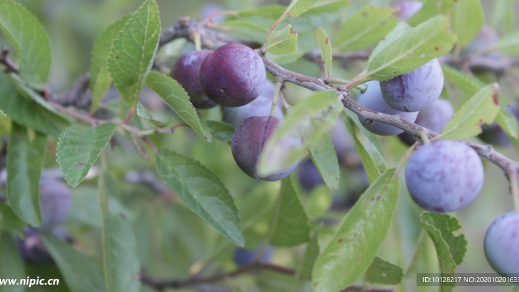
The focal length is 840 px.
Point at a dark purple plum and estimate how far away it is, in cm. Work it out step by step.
Pixel: (444, 176)
Edge pixels: (405, 182), (483, 168)
Span in pixels = sqrt((483 - 405)^2 + (182 - 168)^2) = 79 px
True span: about 1.4 cm
Distance from the camera = focal length * true span / span in pixels = 840 * 1.4 / 79 = 14.9 cm
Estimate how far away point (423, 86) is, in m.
0.15
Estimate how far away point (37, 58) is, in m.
0.19
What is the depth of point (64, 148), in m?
0.16
